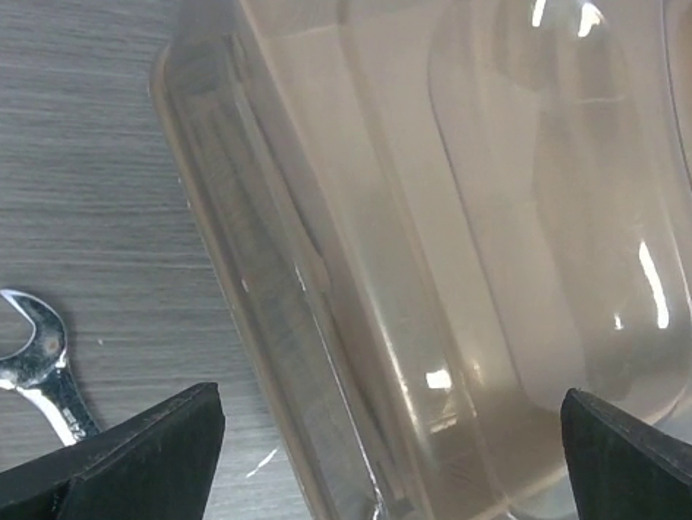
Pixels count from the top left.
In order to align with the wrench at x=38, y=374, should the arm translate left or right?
I'd say left.
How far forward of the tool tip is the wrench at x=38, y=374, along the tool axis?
About 8.6cm along the axis.
